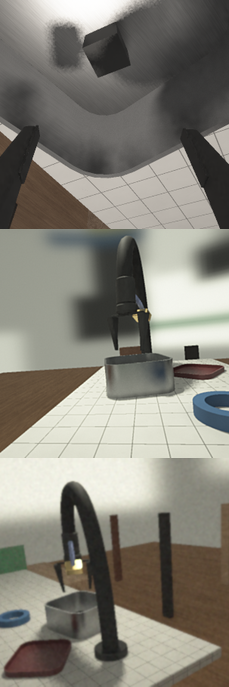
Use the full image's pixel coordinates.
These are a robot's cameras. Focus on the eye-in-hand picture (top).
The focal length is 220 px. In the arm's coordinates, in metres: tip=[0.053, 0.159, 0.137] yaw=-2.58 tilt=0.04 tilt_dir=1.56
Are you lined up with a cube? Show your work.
Cube: pixel (106, 50)
Spot straight below the gripper: (108, 69)
Offset right in the picture ≈ -0.003 m
Offset up in the picture ≈ 0.017 m
Picture right, in the arm's axes = (cos(yaw), sin(yaw)) = (cos(-2.58), sin(-2.58)) = (-0.846, -0.533)
Picture up, in the arm's axes = (-sin(yaw), cos(yaw)) = (0.533, -0.846)
Move = offset right × picture right + offset up × picture up = -0.003 × (-0.846, -0.533) + 0.017 × (0.533, -0.846) = (0.012, -0.013) m
New position = tip + move = (0.053, 0.159) + (0.012, -0.013) = (0.065, 0.146) m
Length of the move = √(0.012² + (-0.013)²) = 0.018 m
Lined up (within 0.02 m)? 0.018 < 0.02, so yes
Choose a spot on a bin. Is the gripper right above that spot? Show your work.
Bin: pixel (164, 16)
Spot straight below the gripper: (108, 69)
Offset right in the picture ≈ 0.047 m
Offset up in the picture ≈ 0.037 m
Picture right, in the arm's axes = (cos(yaw), sin(yaw)) = (cos(-2.58), sin(-2.58)) = (-0.846, -0.533)
Picture up, in the arm's axes = (-sin(yaw), cos(yaw)) = (0.533, -0.846)
Move = offset right × picture right + offset up × picture up = 0.047 × (-0.846, -0.533) + 0.037 × (0.533, -0.846) = (-0.020, -0.056) m
New position = tip + move = (0.053, 0.159) + (-0.020, -0.056) = (0.033, 0.103) m
Length of the move = √((-0.020)² + (-0.056)²) = 0.059 m
Lined up (within 0.02 m)? 0.059 ≥ 0.02, so no
